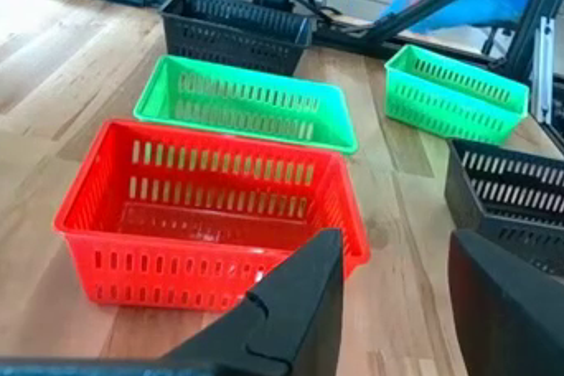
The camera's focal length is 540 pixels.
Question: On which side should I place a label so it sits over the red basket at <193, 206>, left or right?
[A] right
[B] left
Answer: B

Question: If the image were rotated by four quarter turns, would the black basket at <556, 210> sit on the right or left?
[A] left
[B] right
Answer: B

